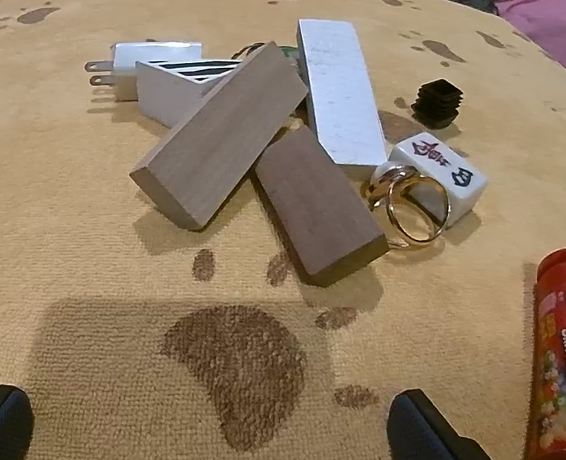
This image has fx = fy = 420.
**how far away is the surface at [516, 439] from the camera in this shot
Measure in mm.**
115 mm.

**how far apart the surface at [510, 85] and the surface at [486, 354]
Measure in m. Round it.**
0.29 m.

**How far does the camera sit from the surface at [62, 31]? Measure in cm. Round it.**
27 cm.

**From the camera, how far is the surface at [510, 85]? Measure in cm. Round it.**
33 cm.

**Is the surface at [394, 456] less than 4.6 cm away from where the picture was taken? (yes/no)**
No.

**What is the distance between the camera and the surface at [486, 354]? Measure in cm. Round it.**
14 cm.

